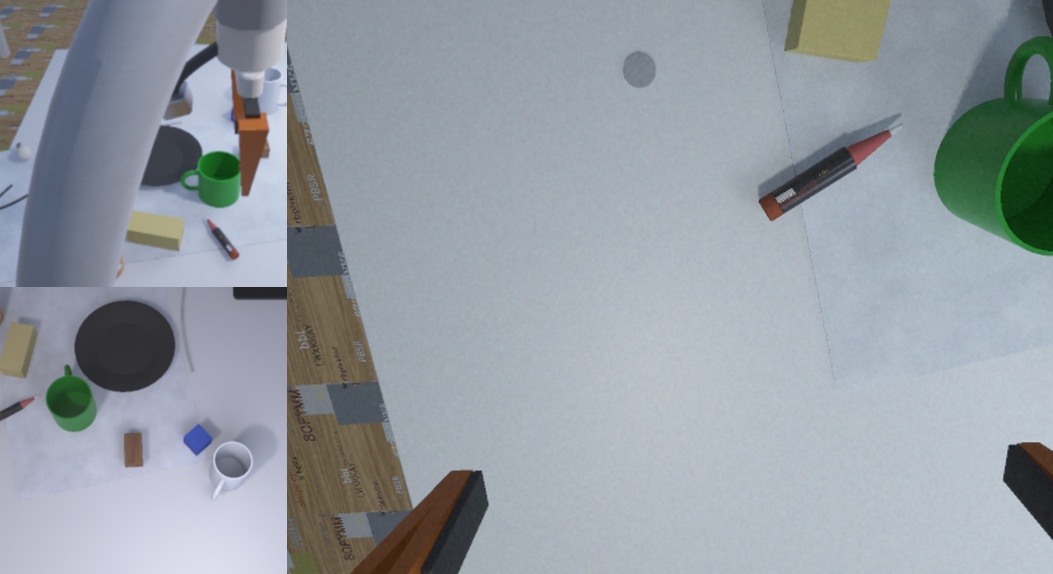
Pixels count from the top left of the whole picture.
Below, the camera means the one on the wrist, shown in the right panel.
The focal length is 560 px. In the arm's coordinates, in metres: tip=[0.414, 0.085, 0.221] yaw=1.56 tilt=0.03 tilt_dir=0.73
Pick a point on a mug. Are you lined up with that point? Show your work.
Mug: at (1042, 172)
Going straight down, the gripper lands at: (688, 191)
Error right in the image ≈ 0.252 m
Error up in the image ≈ 0.002 m
Image right, in the arm's axes = (cos(yaw), sin(yaw)) = (cos(1.56), sin(1.56)) = (0.011, 1.000)
Image up, in the arm's axes = (-sin(yaw), cos(yaw)) = (-1.000, 0.011)
Move = error right × image right + error up × image up = 0.252 × (0.011, 1.000) + 0.002 × (-1.000, 0.011) = (0.001, 0.252) m
New position = tip + move = (0.414, 0.085) + (0.001, 0.252) = (0.415, 0.337) m
Distance to move = √(0.001² + 0.252²) = 0.252 m
Lined up (within 0.02 m)? 0.252 ≥ 0.02, so no
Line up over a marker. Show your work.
Marker: at (822, 174)
Going straight down, the gripper lands at: (688, 191)
Error right in the image ≈ 0.091 m
Error up in the image ≈ 0.009 m
Image right, in the arm's axes = (cos(yaw), sin(yaw)) = (cos(1.56), sin(1.56)) = (0.011, 1.000)
Image up, in the arm's axes = (-sin(yaw), cos(yaw)) = (-1.000, 0.011)
Move = error right × image right + error up × image up = 0.091 × (0.011, 1.000) + 0.009 × (-1.000, 0.011) = (-0.008, 0.091) m
New position = tip + move = (0.414, 0.085) + (-0.008, 0.091) = (0.406, 0.176) m
Distance to move = √((-0.008)² + 0.091²) = 0.091 m
Already lined up (within 0.02 m)? 0.091 ≥ 0.02, so no
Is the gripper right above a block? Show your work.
Block: at (841, 8)
Going straight down, the gripper lands at: (688, 191)
Error right in the image ≈ 0.092 m
Error up in the image ≈ 0.109 m
Image right, in the arm's axes = (cos(yaw), sin(yaw)) = (cos(1.56), sin(1.56)) = (0.011, 1.000)
Image up, in the arm's axes = (-sin(yaw), cos(yaw)) = (-1.000, 0.011)
Move = error right × image right + error up × image up = 0.092 × (0.011, 1.000) + 0.109 × (-1.000, 0.011) = (-0.108, 0.093) m
New position = tip + move = (0.414, 0.085) + (-0.108, 0.093) = (0.306, 0.178) m
Distance to move = √((-0.108)² + 0.093²) = 0.143 m
Lined up (within 0.02 m)? 0.143 ≥ 0.02, so no
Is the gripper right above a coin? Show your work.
Coin: at (639, 70)
Going straight down, the gripper lands at: (688, 191)
Error right in the image ≈ -0.028 m
Error up in the image ≈ 0.081 m
Image right, in the arm's axes = (cos(yaw), sin(yaw)) = (cos(1.56), sin(1.56)) = (0.011, 1.000)
Image up, in the arm's axes = (-sin(yaw), cos(yaw)) = (-1.000, 0.011)
Move = error right × image right + error up × image up = -0.028 × (0.011, 1.000) + 0.081 × (-1.000, 0.011) = (-0.081, -0.027) m
New position = tip + move = (0.414, 0.085) + (-0.081, -0.027) = (0.333, 0.058) m
Distance to move = √((-0.081)² + (-0.027)²) = 0.085 m
Lined up (within 0.02 m)? 0.085 ≥ 0.02, so no
